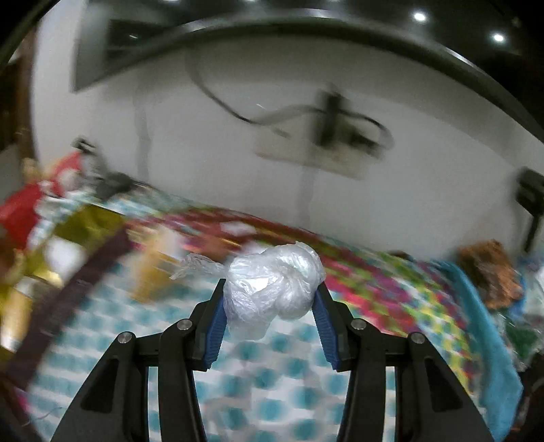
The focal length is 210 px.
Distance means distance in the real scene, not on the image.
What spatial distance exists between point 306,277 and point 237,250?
0.183 metres

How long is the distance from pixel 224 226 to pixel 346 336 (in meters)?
0.265

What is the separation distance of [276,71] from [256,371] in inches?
14.95

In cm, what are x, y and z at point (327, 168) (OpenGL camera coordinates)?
(8.5, 9.5, -30.0)

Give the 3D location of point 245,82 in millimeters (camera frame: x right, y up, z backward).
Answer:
(-40, 231, -265)

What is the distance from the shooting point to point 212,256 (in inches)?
10.20

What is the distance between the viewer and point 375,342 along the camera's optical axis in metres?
0.063

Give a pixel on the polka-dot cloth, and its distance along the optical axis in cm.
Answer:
(258, 367), 17.6 cm

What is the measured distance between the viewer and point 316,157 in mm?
295

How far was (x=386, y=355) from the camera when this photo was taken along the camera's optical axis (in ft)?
0.203

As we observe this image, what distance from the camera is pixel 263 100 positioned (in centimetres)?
27.4

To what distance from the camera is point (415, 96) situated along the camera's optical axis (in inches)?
7.61

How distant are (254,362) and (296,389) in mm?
51

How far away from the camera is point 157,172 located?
16.78 inches

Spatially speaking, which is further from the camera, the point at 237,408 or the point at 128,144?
the point at 128,144

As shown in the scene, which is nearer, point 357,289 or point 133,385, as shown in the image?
point 133,385

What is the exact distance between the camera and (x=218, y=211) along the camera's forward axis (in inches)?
15.68

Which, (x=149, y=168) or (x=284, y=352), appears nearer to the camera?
(x=284, y=352)
